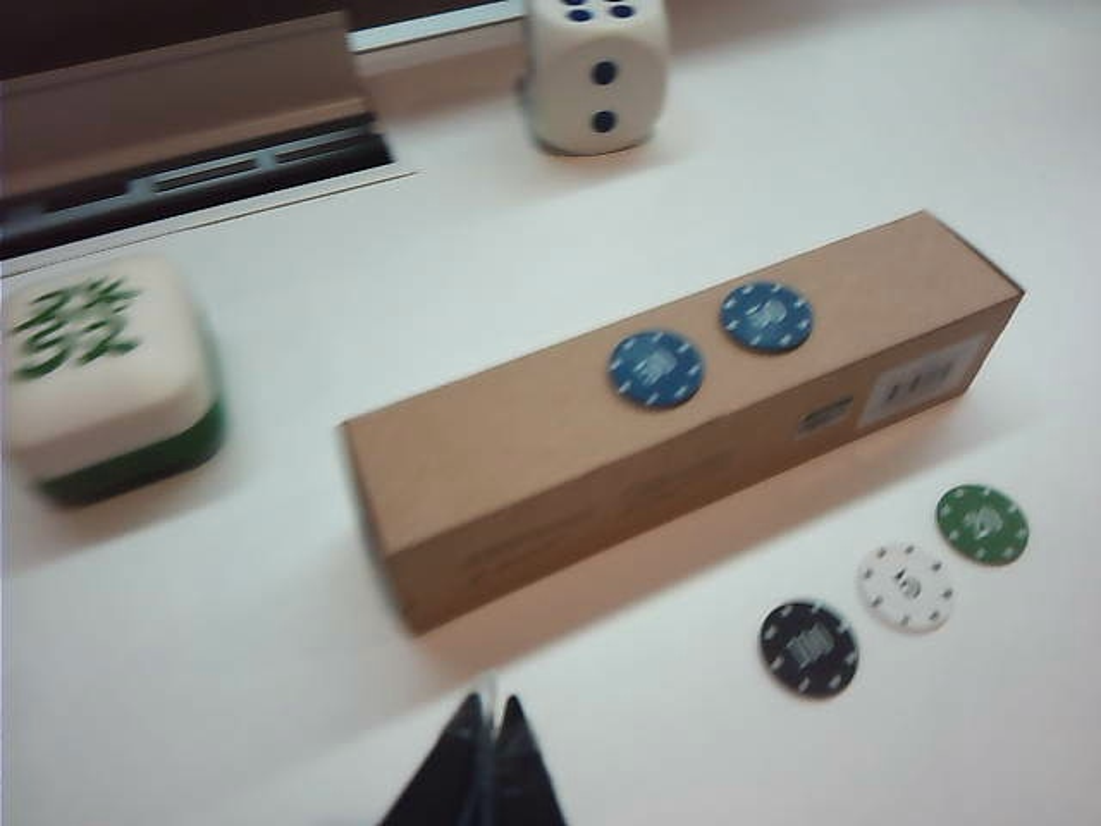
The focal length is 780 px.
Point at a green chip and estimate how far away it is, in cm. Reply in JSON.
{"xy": [981, 525], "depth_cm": 34.9}
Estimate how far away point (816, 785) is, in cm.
28.9
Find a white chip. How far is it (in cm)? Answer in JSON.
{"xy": [907, 587], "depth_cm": 33.2}
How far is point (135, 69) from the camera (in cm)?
49.5
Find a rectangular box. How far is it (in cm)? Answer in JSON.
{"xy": [688, 422], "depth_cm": 30.4}
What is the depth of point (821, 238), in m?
0.463
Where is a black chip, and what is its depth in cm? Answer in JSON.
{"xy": [809, 647], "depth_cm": 31.8}
